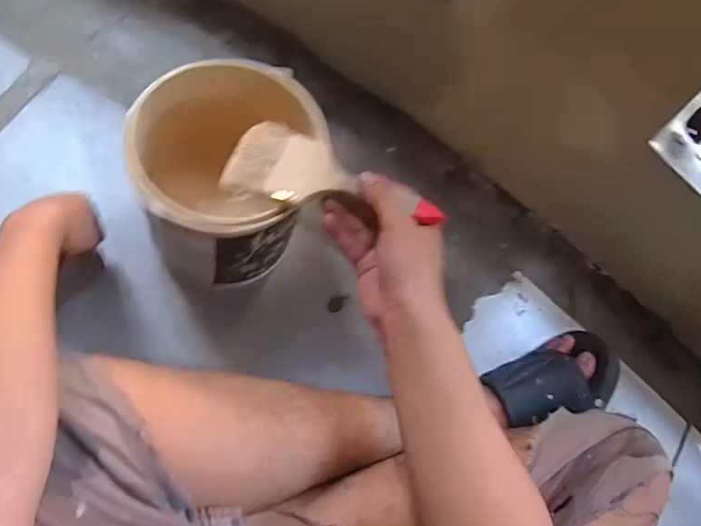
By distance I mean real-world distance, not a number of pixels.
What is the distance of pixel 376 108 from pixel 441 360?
19.11 inches

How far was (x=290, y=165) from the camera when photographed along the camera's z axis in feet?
1.534

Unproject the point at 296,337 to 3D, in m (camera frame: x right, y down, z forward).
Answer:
(-0.059, 0.083, 0.620)

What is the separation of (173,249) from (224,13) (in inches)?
16.44

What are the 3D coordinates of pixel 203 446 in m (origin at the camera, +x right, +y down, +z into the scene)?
(-0.105, 0.135, 0.387)

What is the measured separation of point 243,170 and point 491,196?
0.451 meters

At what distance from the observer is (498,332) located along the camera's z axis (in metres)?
0.688

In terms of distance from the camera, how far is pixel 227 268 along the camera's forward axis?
0.562 m

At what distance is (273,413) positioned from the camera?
0.439m

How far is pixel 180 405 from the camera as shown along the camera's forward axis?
0.395m

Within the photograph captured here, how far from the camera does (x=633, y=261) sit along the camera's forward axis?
2.395 feet

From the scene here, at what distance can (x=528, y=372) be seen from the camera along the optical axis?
560 mm

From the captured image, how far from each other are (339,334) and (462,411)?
10.21 inches

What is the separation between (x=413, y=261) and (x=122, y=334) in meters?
0.346

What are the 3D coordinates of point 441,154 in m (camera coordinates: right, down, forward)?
(0.134, -0.155, 0.796)

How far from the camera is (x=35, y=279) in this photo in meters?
0.337

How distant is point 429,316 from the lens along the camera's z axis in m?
0.416
